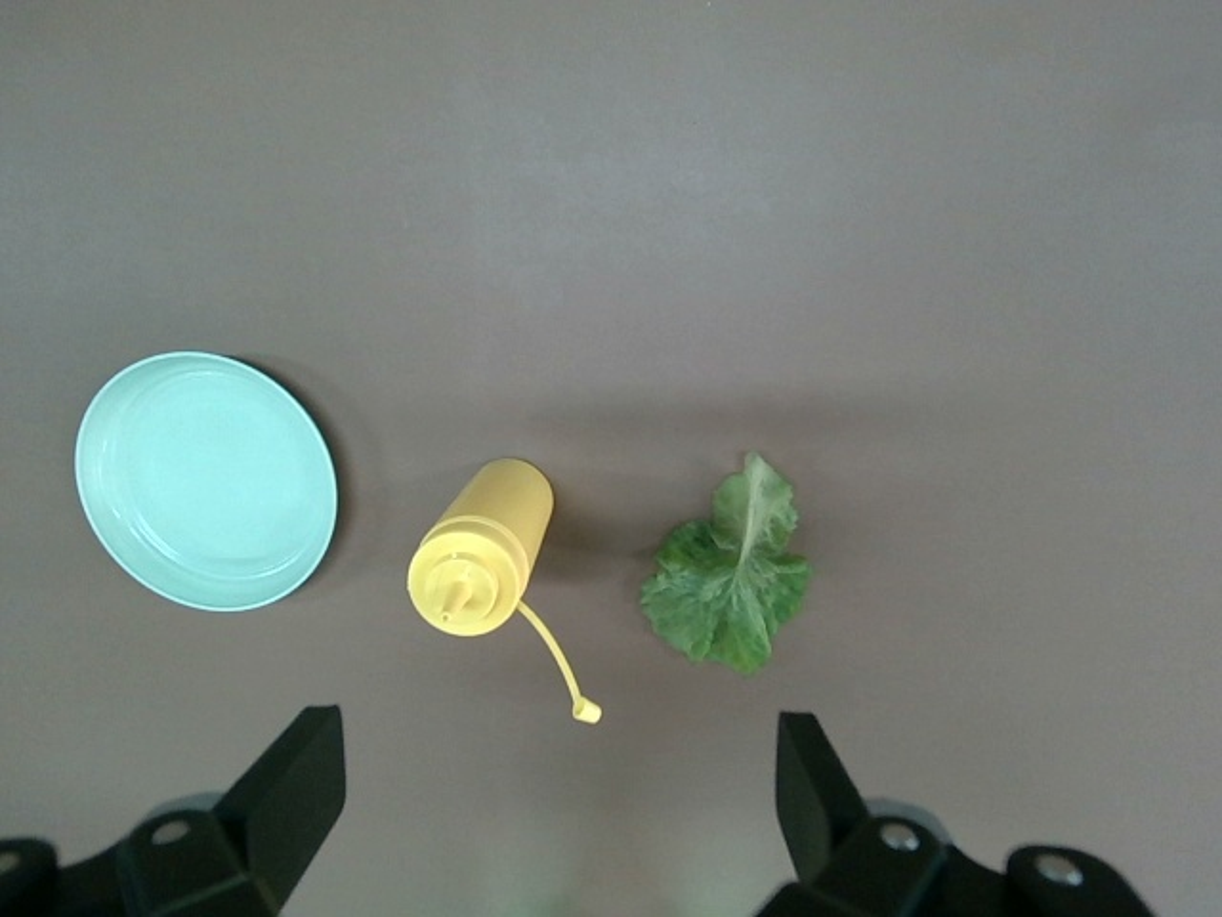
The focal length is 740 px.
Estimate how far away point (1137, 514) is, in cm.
53.7
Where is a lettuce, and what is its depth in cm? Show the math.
Pixel: (730, 574)
Edge pixels: (676, 648), (795, 506)
Apparent span = sqrt((795 - 676)**2 + (648 - 506)**2) = 185 px
Physical span ~ 14.4 cm
Depth = focal length * physical span / apparent span = 740 * 14.4 / 185 = 57.6 cm
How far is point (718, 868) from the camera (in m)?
0.631
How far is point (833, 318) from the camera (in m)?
0.515
